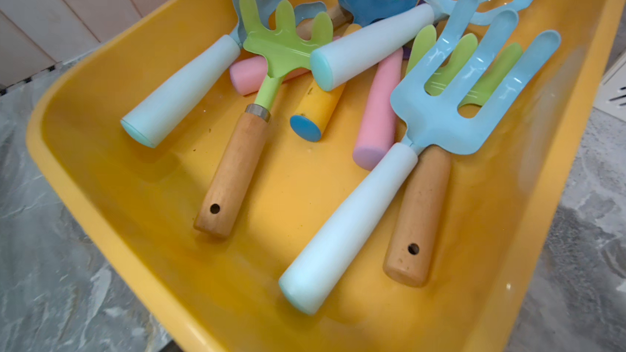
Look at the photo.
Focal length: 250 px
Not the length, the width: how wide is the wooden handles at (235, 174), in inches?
0.8
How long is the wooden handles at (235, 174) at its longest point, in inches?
3.3
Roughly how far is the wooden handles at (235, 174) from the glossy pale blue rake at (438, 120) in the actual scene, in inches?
4.8
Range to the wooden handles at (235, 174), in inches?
5.9
